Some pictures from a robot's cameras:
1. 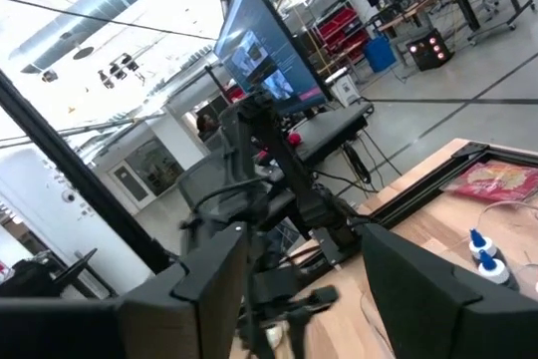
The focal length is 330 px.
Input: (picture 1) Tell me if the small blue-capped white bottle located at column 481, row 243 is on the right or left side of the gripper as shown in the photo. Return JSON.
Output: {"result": "right"}
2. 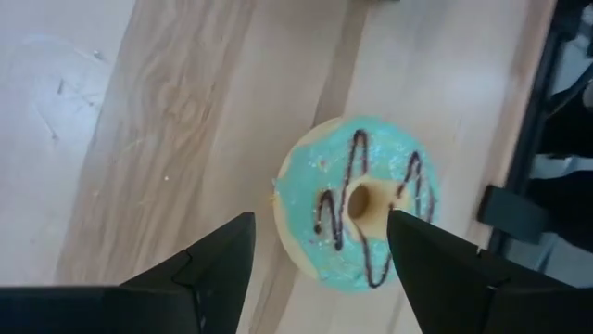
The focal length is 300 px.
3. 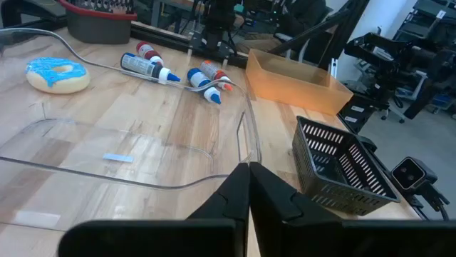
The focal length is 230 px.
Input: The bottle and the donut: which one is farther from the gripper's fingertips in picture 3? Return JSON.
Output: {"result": "bottle"}
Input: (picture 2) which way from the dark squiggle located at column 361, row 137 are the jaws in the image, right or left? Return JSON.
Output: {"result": "left"}
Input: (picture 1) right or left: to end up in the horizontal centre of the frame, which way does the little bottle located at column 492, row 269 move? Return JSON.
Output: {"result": "left"}
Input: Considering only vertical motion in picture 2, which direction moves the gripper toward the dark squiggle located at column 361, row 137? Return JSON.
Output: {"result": "up"}
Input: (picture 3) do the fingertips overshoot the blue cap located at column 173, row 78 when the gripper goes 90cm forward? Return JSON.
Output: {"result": true}
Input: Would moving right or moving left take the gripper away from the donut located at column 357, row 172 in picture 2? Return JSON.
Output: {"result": "left"}
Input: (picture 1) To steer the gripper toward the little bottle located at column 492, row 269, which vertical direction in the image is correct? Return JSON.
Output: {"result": "down"}
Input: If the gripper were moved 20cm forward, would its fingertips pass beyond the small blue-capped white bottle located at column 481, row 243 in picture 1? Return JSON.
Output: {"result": false}
